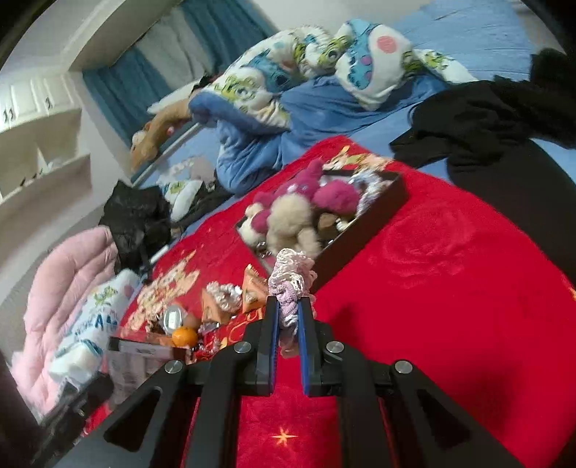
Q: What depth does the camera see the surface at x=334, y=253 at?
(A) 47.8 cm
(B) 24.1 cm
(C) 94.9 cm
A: B
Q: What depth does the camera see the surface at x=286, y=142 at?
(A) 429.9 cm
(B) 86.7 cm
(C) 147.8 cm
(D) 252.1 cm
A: B
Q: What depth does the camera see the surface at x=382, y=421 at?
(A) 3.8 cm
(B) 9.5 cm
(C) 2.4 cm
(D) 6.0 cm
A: A
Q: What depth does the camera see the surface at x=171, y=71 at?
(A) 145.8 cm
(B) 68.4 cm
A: A
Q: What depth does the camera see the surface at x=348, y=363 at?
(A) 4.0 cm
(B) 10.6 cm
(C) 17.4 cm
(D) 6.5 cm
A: D
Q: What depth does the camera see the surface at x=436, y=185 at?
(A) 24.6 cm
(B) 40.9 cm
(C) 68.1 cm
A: A
